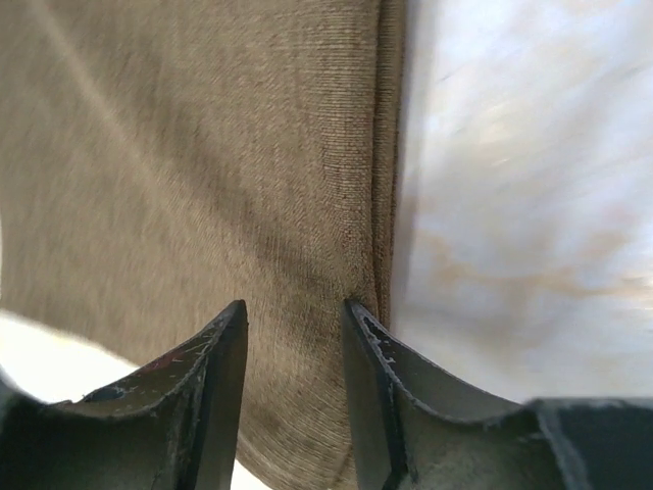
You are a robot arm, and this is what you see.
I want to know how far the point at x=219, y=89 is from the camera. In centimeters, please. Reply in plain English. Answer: From the viewpoint of this photo, the point at x=219, y=89 is 15.4 cm away.
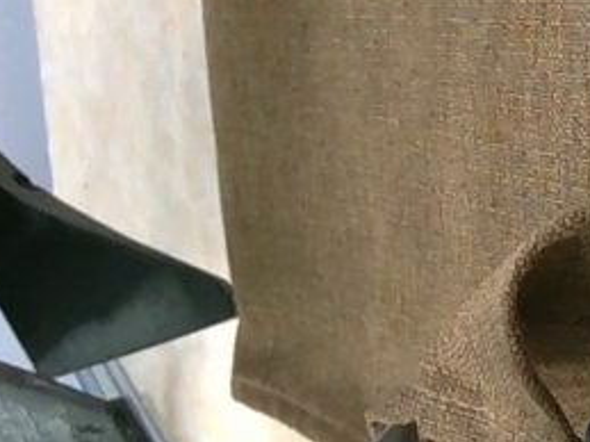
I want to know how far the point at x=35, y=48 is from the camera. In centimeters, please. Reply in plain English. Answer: From the viewpoint of this photo, the point at x=35, y=48 is 72.4 cm away.
